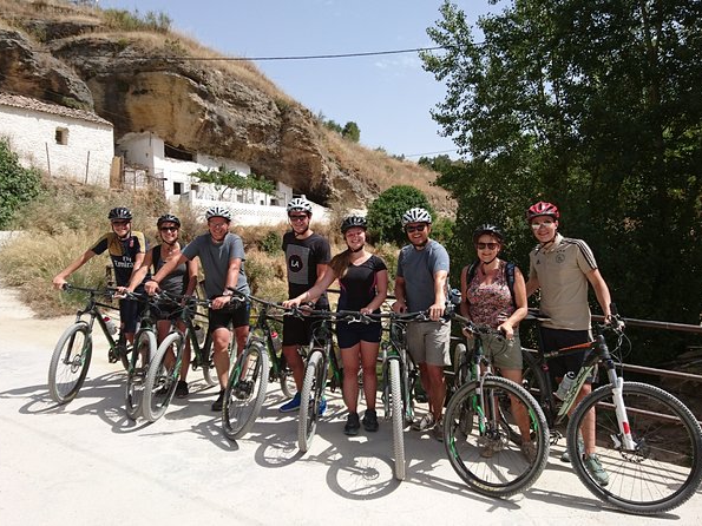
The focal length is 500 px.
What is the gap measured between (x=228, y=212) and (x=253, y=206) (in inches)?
983

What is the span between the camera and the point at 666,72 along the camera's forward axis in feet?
32.4

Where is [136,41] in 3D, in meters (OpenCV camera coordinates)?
(-13.70, -14.13, 31.92)

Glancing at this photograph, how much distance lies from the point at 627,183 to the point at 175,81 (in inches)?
1111

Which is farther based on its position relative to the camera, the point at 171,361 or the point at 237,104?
the point at 237,104

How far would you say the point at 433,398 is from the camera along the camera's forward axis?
4.06 metres

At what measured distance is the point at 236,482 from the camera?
3.29 metres

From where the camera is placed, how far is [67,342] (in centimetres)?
477

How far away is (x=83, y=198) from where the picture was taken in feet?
72.6

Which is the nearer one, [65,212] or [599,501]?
[599,501]

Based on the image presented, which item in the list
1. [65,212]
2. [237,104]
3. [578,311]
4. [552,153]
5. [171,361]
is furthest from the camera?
[237,104]

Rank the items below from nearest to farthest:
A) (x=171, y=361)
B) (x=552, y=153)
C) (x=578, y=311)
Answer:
(x=578, y=311)
(x=171, y=361)
(x=552, y=153)

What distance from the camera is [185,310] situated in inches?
184

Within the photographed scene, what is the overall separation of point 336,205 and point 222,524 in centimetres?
3085

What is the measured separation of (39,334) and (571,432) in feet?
25.1

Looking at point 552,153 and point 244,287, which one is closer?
point 244,287

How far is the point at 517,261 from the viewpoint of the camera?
439 inches

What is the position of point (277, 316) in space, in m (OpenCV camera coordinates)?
(-0.72, 0.53, 4.94)

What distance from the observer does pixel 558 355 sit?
360 cm

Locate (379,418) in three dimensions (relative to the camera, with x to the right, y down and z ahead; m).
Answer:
(0.25, 1.38, 4.42)

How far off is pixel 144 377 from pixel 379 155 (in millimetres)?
57506

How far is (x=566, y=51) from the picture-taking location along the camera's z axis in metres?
10.9

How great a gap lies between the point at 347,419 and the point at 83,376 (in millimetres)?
2560
